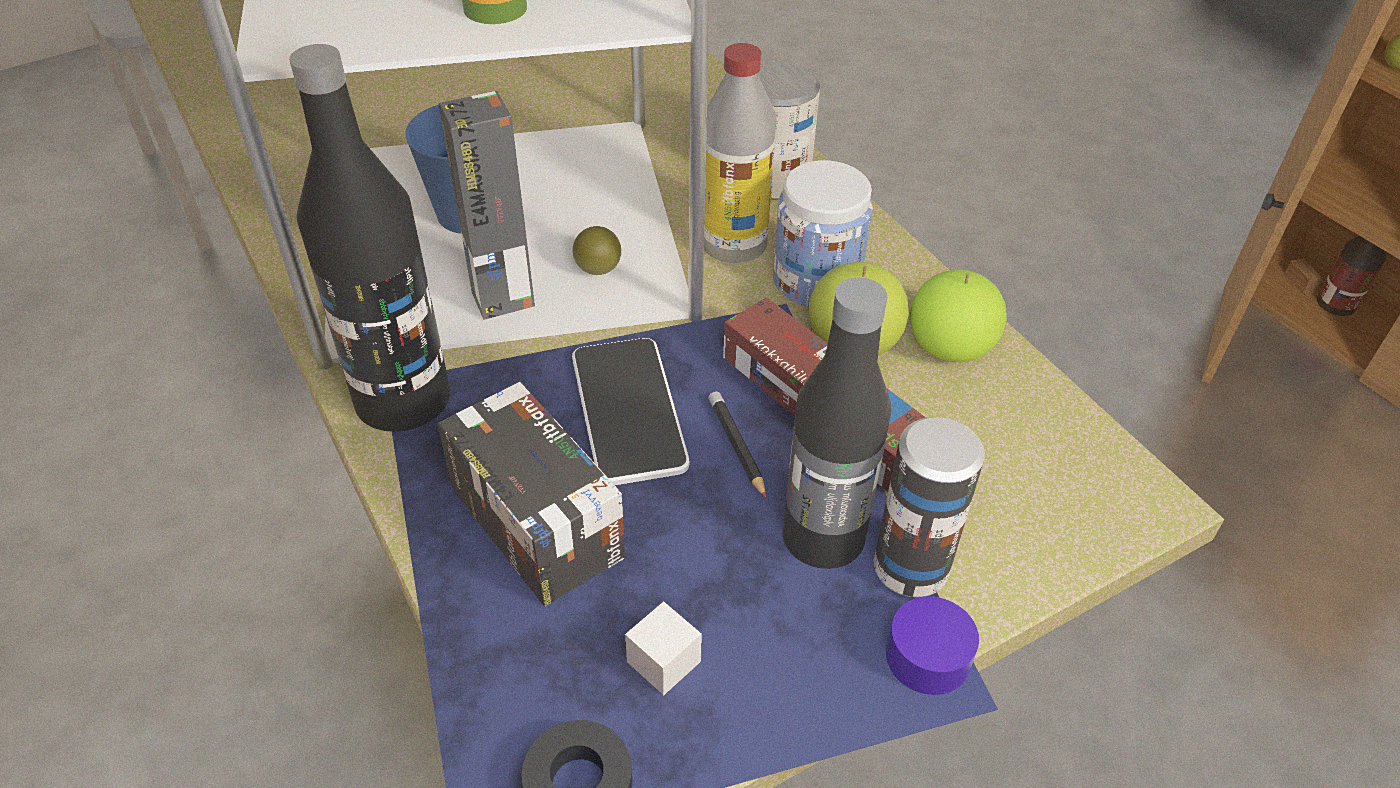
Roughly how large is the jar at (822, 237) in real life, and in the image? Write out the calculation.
True size ≈ 9.8 cm
Opposite edges: (819, 279), (828, 161)
Apparent size = √((828 - 819)² + (279 - 161)²) = 118 px
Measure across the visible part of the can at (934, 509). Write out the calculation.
True size ≈ 5.1 cm
Opposite edges: (887, 497), (966, 517)
Apparent size = √((966 - 887)² + (517 - 497)²) = 81 px
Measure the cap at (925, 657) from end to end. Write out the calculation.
True size ≈ 6.2 cm
Opposite edges: (914, 690), (947, 600)
Apparent size = √((947 - 914)² + (690 - 600)²) = 96 px
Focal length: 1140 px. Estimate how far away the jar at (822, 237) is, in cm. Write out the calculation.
Distance from the camera = focal length · true size / apparent size = 1140 · 9.8 / 118 = 94.7 cm
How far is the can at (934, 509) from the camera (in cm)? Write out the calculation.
Distance from the camera = focal length · true size / apparent size = 1140 · 5.1 / 81 = 71.8 cm
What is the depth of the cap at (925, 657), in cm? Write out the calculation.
Distance from the camera = focal length · true size / apparent size = 1140 · 6.2 / 96 = 73.6 cm
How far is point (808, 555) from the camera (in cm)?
79.4
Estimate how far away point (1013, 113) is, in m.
2.59
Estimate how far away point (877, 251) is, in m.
1.04
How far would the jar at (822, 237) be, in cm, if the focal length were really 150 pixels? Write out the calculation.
Distance from the camera = focal length · true size / apparent size = 150 · 9.8 / 118 = 12.5 cm
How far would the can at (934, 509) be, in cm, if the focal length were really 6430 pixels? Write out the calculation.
Distance from the camera = focal length · true size / apparent size = 6430 · 5.1 / 81 = 404.9 cm
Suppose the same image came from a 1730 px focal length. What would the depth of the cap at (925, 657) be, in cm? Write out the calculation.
Distance from the camera = focal length · true size / apparent size = 1730 · 6.2 / 96 = 111.7 cm
